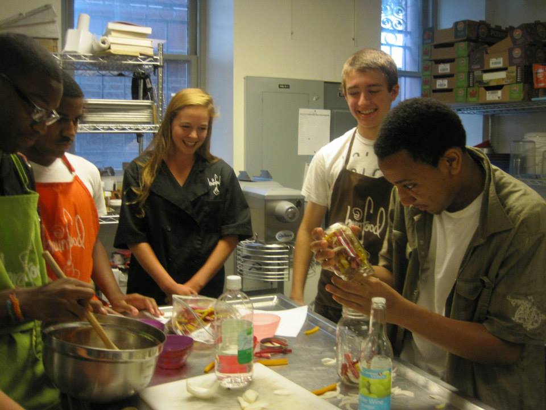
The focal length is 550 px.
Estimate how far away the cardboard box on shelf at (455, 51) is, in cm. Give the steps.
Edge pixels: (430, 52), (482, 45)
Real span ≈ 38.3 cm
Span in the image = √((482 − 430)² + (52 − 45)²) = 52 px
Depth = focal length × real span / span in the image = 550 × 38.3 / 52 = 405.1 cm
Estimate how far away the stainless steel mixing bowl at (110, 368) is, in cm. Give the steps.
Edge pixels: (42, 339), (165, 339)
Real span ≈ 24.2 cm
Span in the image = 165 − 42 = 123 px
Depth = focal length × real span / span in the image = 550 × 24.2 / 123 = 108.2 cm
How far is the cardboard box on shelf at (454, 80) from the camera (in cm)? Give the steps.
Edge pixels: (431, 83), (472, 78)
Real span ≈ 30.7 cm
Span in the image = √((472 − 431)² + (83 − 78)²) = 41 px
Depth = focal length × real span / span in the image = 550 × 30.7 / 41 = 411.8 cm
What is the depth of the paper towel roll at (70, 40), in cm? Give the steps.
Edge pixels: (72, 28), (69, 52)
Real span ≈ 14.1 cm
Span in the image = √((72 − 69)² + (52 − 28)²) = 24 px
Depth = focal length × real span / span in the image = 550 × 14.1 / 24 = 323.1 cm
